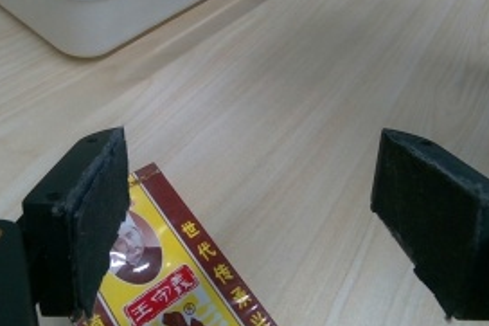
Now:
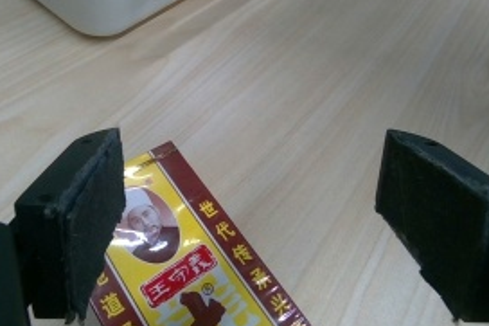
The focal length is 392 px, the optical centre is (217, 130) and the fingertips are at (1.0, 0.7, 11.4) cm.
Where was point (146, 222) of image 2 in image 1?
[129, 243]
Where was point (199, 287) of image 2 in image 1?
[181, 307]
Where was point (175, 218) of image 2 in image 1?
[157, 239]
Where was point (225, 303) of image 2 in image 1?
[207, 322]
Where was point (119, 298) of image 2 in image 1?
[102, 319]
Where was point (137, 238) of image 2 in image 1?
[120, 259]
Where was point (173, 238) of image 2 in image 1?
[156, 259]
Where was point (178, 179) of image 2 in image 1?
[161, 200]
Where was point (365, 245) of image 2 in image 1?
[343, 262]
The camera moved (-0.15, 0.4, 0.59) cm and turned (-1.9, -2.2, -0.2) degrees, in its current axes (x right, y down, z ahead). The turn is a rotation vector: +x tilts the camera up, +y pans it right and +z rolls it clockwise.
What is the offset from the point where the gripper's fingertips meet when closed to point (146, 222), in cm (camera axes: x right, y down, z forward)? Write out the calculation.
Same point in image 1: (129, 243)
Lens distortion: small
With the camera's turn undone = (129, 243) rotated by (1.9, 2.2, 0.2) degrees = (145, 228)
Disparity in y = 228 − 222 = 6 px, too small to triangulate
Depth ≈ 14.8 cm
Right of the camera = (x − centre x) × depth / focal length = (146 − 217) × 14.8 / 392 = -2.7 cm
Down from the camera = (y − centre y) × depth / focal length = (222 − 130) × 14.8 / 392 = 3.5 cm
From the fingertips = (right, down, depth) − fingertips = (-2.7, 3.5, 14.8) − (1.0, 0.7, 11.4) = (-3.7, 2.8, 3.4) cm
If I closed now, would that point be between the fingertips? no
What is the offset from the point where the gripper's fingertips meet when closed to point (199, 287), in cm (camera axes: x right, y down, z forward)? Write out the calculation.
Same point in image 1: (181, 307)
Lens distortion: small
With the camera's turn undone = (181, 307) rotated by (1.9, 2.2, 0.2) degrees = (196, 291)
Disparity in y = 291 − 287 = 4 px, too small to triangulate
Depth ≈ 13.7 cm
Right of the camera = (x − centre x) × depth / focal length = (199 − 217) × 13.7 / 392 = -0.6 cm
Down from the camera = (y − centre y) × depth / focal length = (287 − 130) × 13.7 / 392 = 5.5 cm
From the fingertips = (right, down, depth) − fingertips = (-0.6, 5.5, 13.7) − (1.0, 0.7, 11.4) = (-1.6, 4.8, 2.3) cm
If I closed now, would that point be between the fingertips? no
